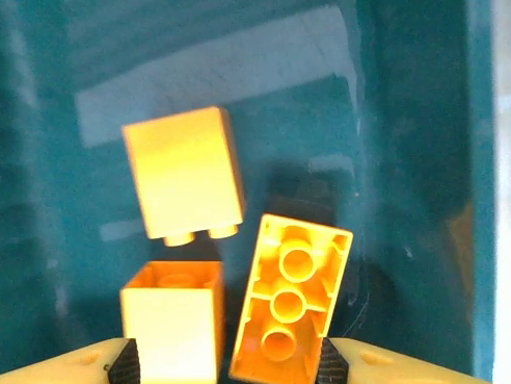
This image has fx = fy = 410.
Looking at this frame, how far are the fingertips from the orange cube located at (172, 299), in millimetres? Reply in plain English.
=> The orange cube located at (172, 299) is located 53 mm from the end effector's fingertips.
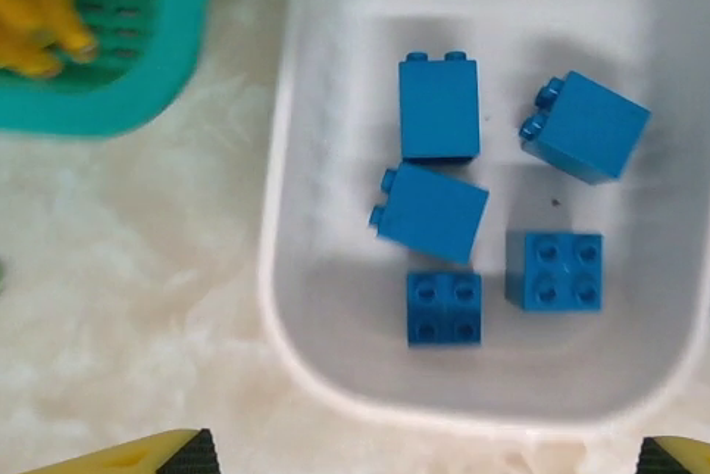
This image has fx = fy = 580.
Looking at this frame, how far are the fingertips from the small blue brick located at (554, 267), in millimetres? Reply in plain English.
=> The small blue brick located at (554, 267) is located 149 mm from the end effector's fingertips.
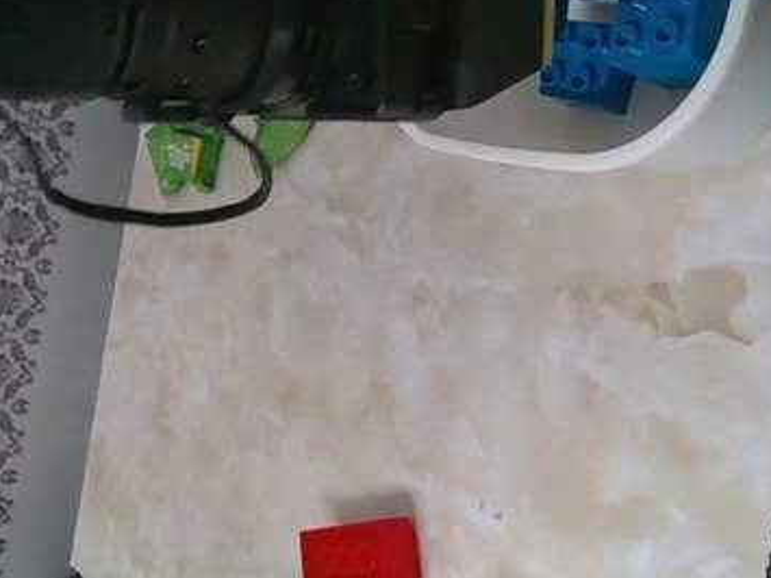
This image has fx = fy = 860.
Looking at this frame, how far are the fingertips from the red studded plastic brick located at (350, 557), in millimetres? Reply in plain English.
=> The red studded plastic brick located at (350, 557) is located 330 mm from the end effector's fingertips.
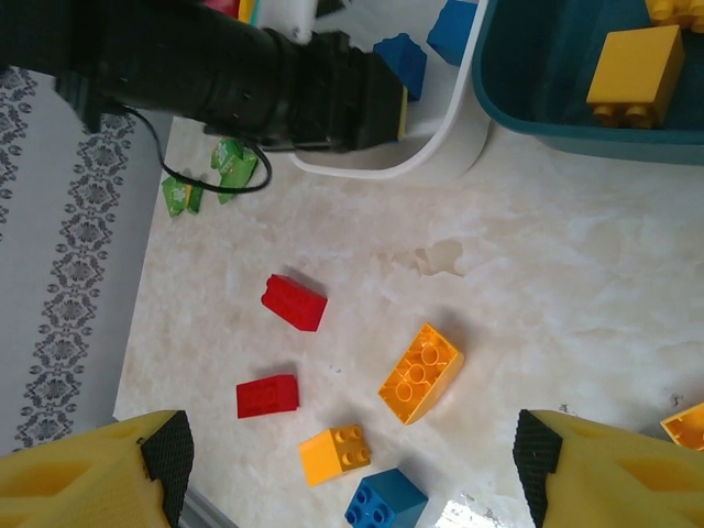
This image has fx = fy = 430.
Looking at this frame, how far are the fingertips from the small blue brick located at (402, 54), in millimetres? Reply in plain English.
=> The small blue brick located at (402, 54) is located 310 mm from the end effector's fingertips.
